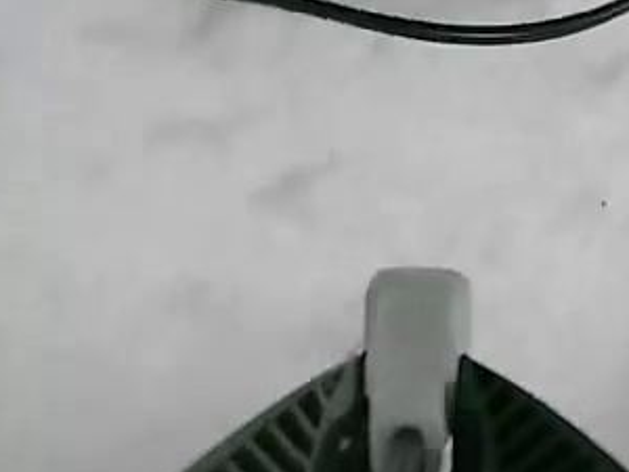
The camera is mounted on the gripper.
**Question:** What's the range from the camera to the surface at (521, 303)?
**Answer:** About 10 inches.

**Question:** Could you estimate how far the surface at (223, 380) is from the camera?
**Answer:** It's about 9 inches away.

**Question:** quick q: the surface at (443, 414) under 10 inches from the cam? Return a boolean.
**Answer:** True

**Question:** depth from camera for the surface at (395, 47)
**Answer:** 8 inches, roughly.

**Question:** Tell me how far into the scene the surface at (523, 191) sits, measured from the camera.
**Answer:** I'd say 9 inches.

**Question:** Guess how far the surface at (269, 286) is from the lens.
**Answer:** Around 9 inches.

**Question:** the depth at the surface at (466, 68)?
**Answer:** Looks like 9 inches.

